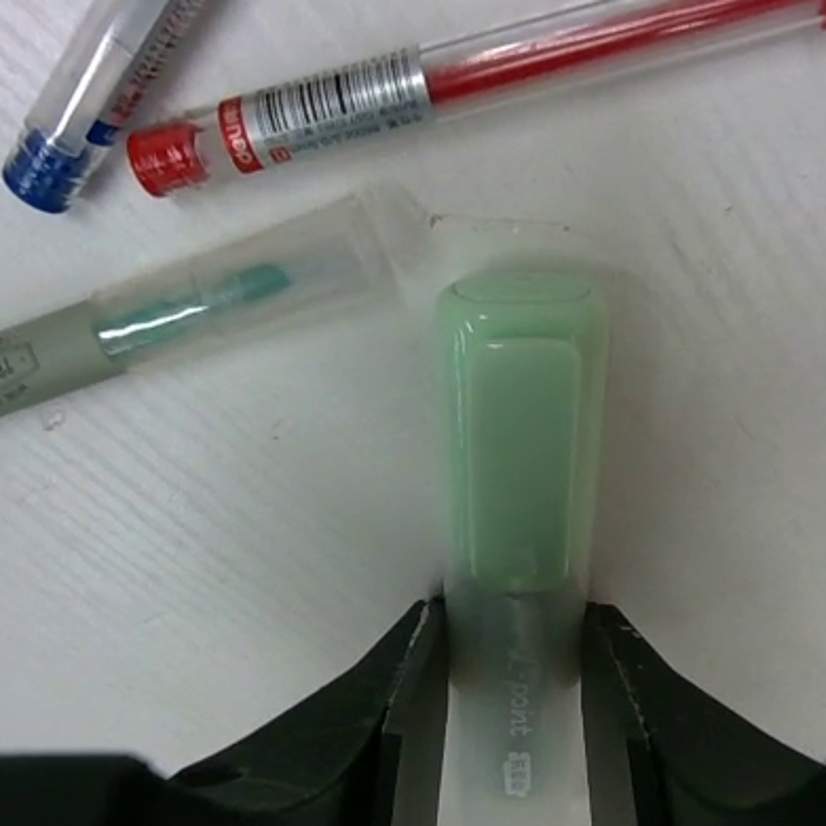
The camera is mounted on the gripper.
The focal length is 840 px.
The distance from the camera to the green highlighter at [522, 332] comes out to 4.2 in.
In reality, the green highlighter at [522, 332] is 0.8 in wide.
